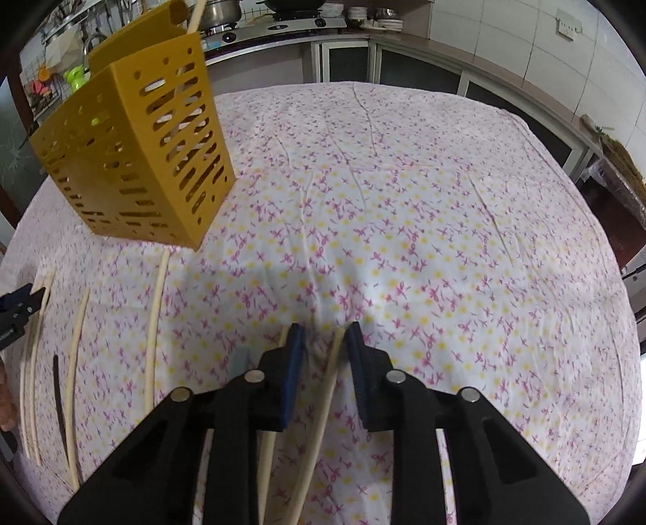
<question>Does the spot at (201, 141) sit beyond the 80 mm mark from the camera?</question>
<answer>yes</answer>
<question>Does the spot at (507, 388) sit beyond the 200 mm mark from the camera?</question>
<answer>no</answer>
<question>Does the spot at (485, 101) sit beyond the 400 mm mark from the camera?</question>
<answer>yes</answer>
